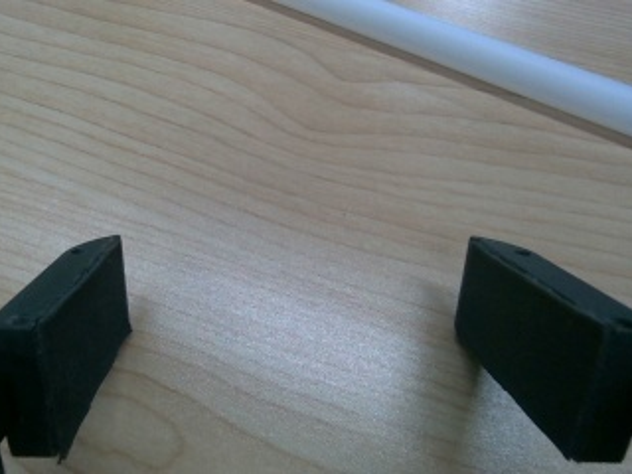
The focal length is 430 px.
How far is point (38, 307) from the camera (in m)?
0.06
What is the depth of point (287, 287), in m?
0.11
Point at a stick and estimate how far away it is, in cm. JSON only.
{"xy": [490, 66], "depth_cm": 14.4}
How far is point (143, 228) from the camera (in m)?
0.12
